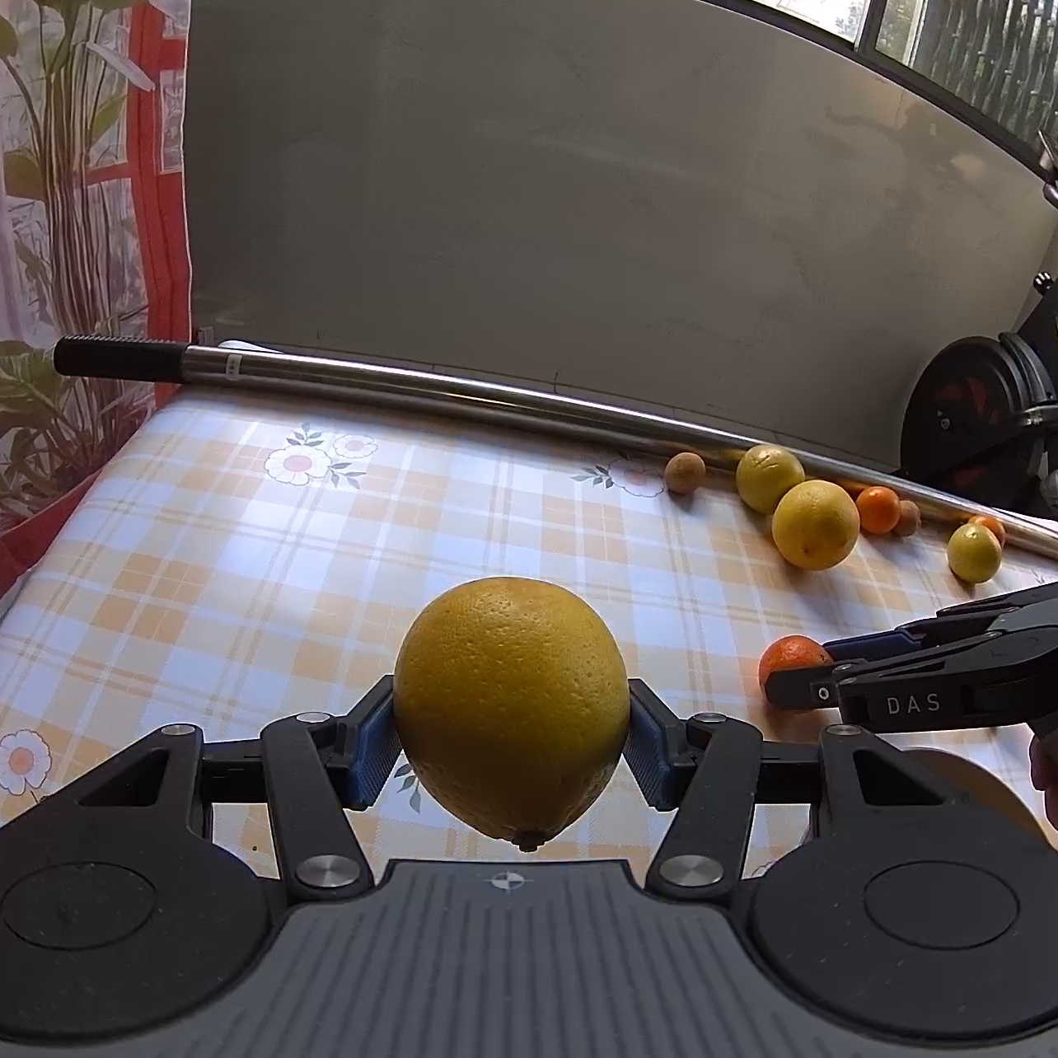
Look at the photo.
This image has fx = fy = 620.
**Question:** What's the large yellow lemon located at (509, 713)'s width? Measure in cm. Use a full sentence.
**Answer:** The estimated width of the large yellow lemon located at (509, 713) is 5.1 cm.

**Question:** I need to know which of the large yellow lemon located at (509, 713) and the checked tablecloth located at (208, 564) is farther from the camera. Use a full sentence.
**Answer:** Of the large yellow lemon located at (509, 713) and the checked tablecloth located at (208, 564), the more distant from the viewpoint is the checked tablecloth.

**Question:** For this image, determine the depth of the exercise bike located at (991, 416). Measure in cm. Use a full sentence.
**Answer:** Looking through the camera, the exercise bike located at (991, 416) is about 99.8 cm away.

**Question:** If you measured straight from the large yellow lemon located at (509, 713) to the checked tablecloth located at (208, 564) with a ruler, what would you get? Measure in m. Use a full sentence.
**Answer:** Measured point to point, the large yellow lemon located at (509, 713) and the checked tablecloth located at (208, 564) are 0.231 m apart.

